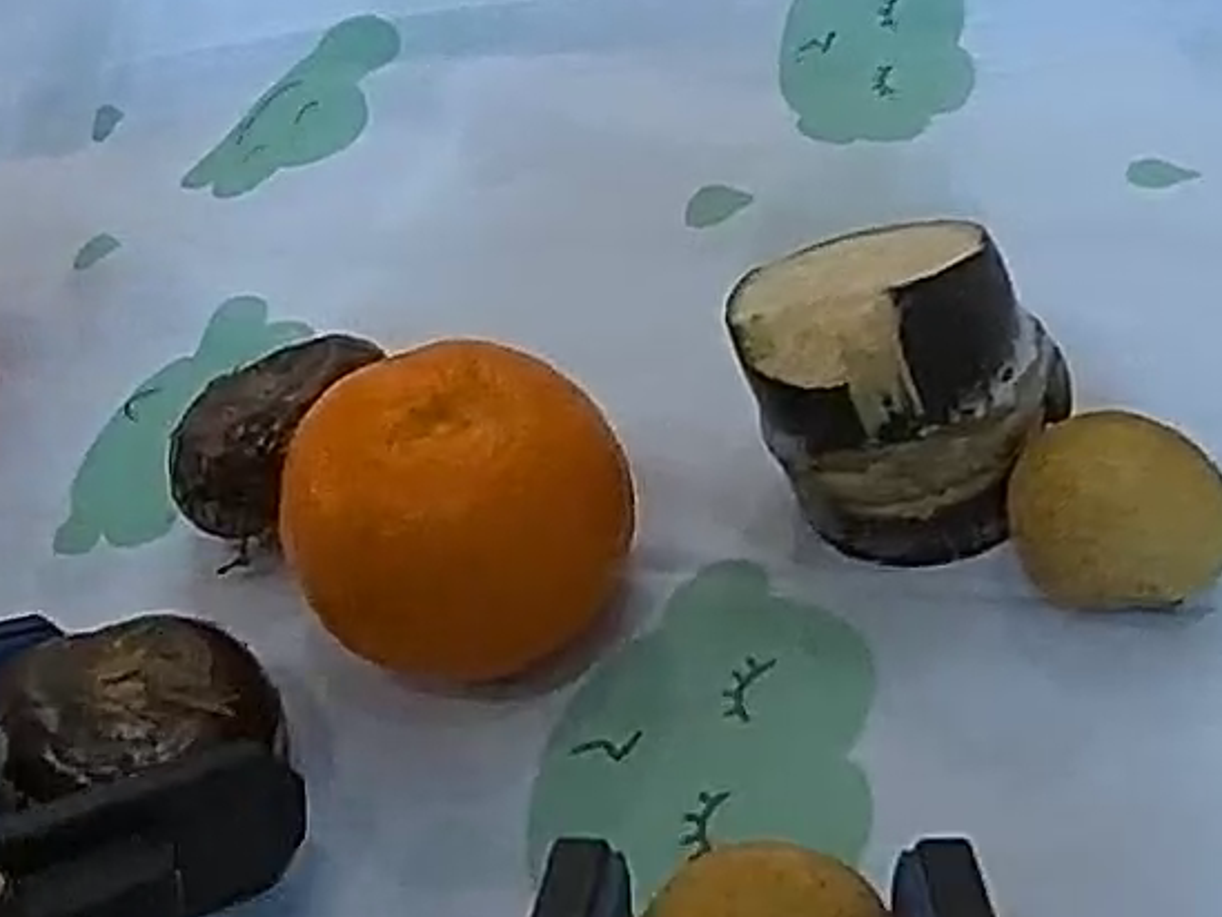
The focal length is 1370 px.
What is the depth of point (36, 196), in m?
0.329
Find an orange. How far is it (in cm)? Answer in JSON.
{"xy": [457, 513], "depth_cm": 16.4}
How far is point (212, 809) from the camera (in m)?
0.143
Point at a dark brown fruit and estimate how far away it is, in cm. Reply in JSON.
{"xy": [241, 435], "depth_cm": 19.5}
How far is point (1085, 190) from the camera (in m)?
0.249
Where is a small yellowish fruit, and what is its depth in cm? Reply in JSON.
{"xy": [1120, 513], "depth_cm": 16.3}
